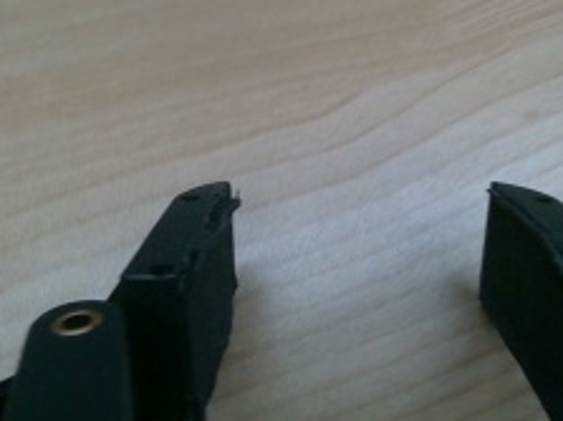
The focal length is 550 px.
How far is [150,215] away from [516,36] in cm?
10.4

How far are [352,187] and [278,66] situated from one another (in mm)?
40

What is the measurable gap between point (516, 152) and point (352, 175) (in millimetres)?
39

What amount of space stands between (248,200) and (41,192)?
0.153 feet

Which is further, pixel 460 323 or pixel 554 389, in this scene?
pixel 460 323

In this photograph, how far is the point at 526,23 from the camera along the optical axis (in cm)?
14.2

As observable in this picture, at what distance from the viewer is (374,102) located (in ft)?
0.435

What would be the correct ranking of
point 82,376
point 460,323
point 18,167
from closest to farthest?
1. point 82,376
2. point 460,323
3. point 18,167

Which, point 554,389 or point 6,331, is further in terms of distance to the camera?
point 6,331

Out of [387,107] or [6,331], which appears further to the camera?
[387,107]

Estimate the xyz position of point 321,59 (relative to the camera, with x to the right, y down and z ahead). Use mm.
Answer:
(11, -39, 140)

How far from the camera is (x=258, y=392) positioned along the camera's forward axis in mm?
102

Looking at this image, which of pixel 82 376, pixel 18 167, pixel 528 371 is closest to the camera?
pixel 82 376

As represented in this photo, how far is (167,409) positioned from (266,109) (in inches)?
3.09

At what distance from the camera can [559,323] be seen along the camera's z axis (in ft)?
0.234

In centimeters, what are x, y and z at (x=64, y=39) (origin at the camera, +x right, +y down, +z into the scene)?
(-5.8, -4.6, 14.7)

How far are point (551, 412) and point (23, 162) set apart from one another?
118 millimetres

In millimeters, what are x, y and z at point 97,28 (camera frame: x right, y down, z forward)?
(-50, -49, 149)

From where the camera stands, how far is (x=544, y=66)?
13.5 cm

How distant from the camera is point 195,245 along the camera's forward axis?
2.99 inches

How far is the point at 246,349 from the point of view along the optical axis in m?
0.106

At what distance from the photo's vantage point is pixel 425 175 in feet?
0.401

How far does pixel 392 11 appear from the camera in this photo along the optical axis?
0.147 m
